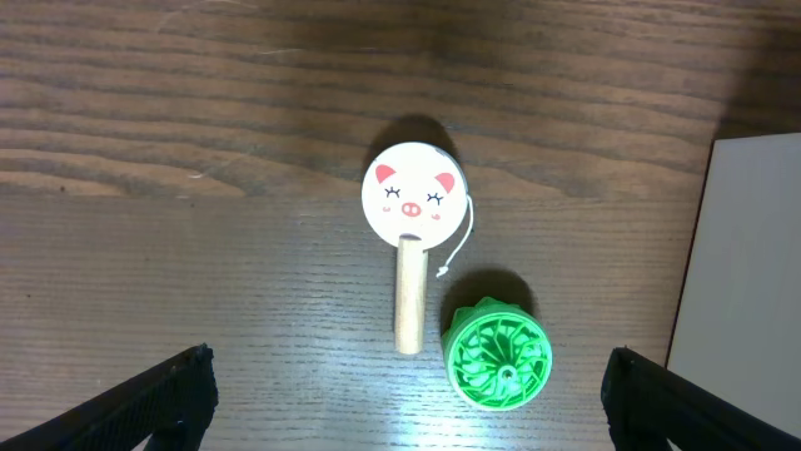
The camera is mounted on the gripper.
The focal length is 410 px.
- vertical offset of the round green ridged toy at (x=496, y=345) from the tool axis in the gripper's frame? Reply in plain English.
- The TCP, moving up or down in the end effector's frame to center on the round green ridged toy at (x=496, y=345), needs to go 2.4in down.
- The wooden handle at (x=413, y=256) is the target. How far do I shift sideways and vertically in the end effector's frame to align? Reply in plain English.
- The sideways and vertical offset from the gripper's axis to the wooden handle at (x=413, y=256) is 0.2in right and 1.0in down.
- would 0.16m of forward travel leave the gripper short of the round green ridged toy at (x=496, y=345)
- no
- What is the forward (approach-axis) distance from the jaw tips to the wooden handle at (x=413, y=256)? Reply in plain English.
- The gripper's remaining advance to be level with the wooden handle at (x=413, y=256) is 3.7in.
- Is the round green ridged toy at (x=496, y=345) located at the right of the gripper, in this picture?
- yes
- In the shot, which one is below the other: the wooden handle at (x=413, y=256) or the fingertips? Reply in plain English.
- In the shot, the fingertips are below the wooden handle at (x=413, y=256).
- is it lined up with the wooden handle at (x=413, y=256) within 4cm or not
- yes
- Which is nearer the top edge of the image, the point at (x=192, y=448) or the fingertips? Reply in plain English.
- The fingertips are closer to the top edge than the point at (x=192, y=448).
